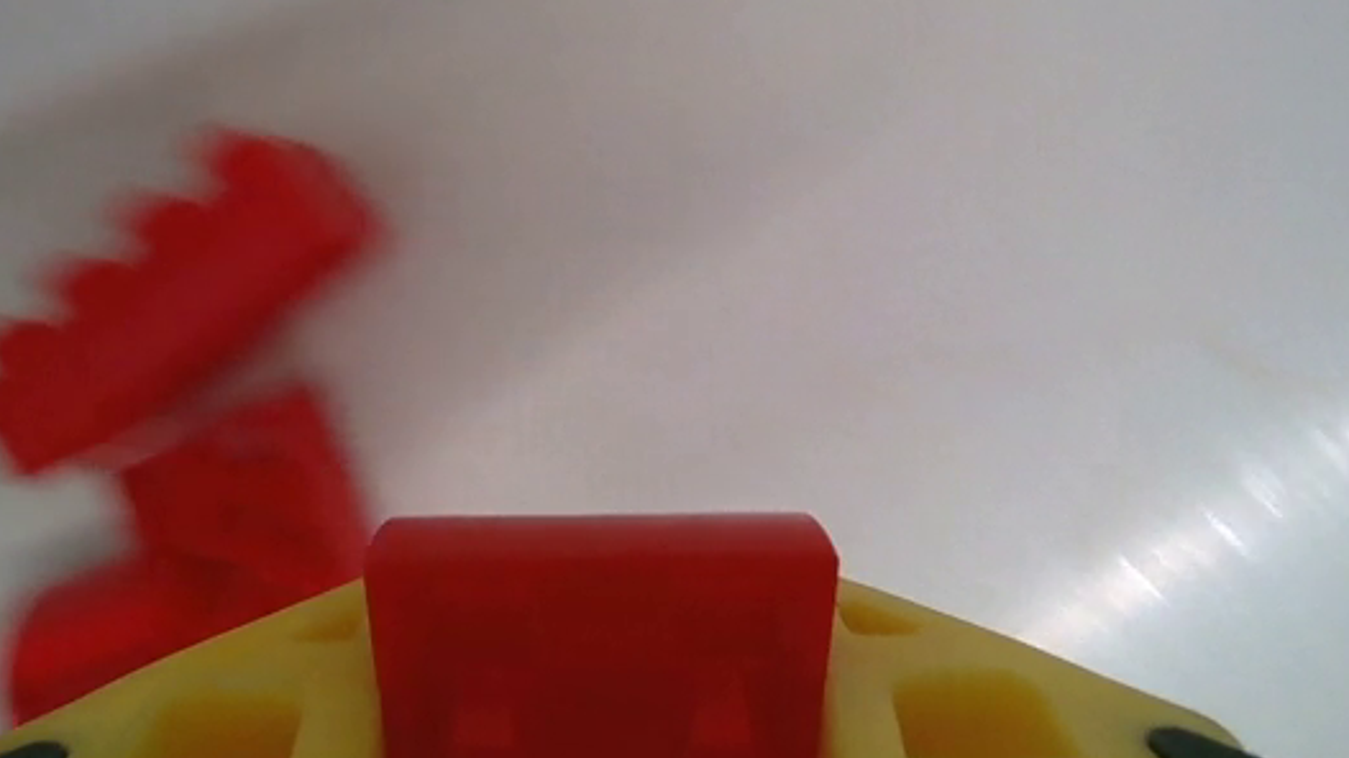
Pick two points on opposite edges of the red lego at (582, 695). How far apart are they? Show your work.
Physical size: about 2.9 cm
Edges: (380, 695), (822, 695)
Size in the image = 822 - 380 = 442 px
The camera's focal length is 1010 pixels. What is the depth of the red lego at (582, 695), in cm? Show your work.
Depth = focal length * physical size / size in the image = 1010 * 2.9 / 442 = 6.6 cm
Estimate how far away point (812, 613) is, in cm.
6.4
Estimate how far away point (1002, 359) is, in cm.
17.0
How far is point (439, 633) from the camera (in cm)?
6.4
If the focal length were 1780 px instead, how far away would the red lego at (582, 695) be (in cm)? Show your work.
Depth = focal length * physical size / size in the image = 1780 * 2.9 / 442 = 11.7 cm
